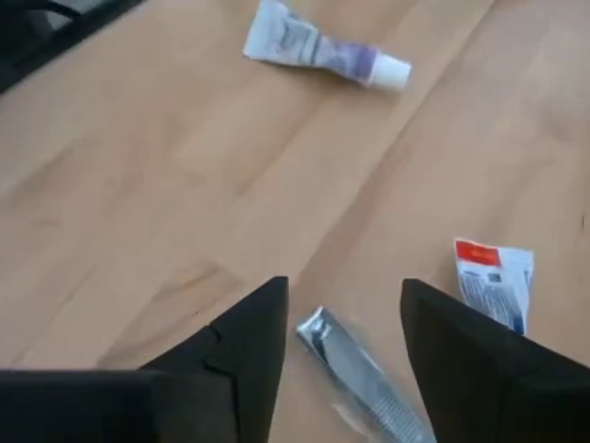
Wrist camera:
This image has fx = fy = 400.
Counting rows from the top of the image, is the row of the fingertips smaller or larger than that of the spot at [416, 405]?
smaller

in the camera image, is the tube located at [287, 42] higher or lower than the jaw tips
higher

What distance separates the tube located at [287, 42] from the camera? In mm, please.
232 mm

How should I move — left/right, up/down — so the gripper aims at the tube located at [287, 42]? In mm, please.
left: 27 mm, up: 73 mm

